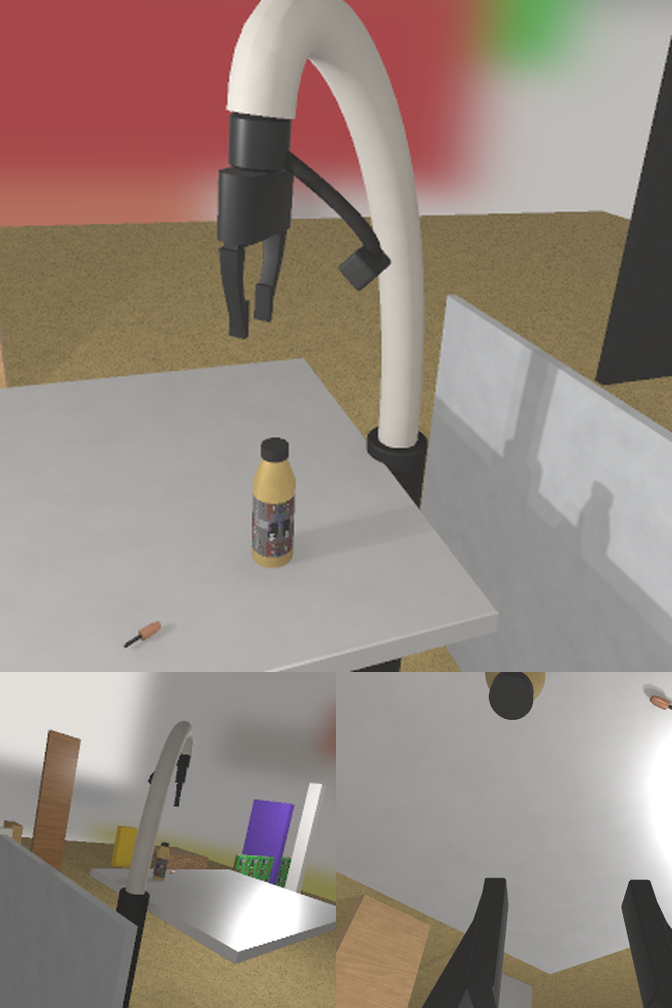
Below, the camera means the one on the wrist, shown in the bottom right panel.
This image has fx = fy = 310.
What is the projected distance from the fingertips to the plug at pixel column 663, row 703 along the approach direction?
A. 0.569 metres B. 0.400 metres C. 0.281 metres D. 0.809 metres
C
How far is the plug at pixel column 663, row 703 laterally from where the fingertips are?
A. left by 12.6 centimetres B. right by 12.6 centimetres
B
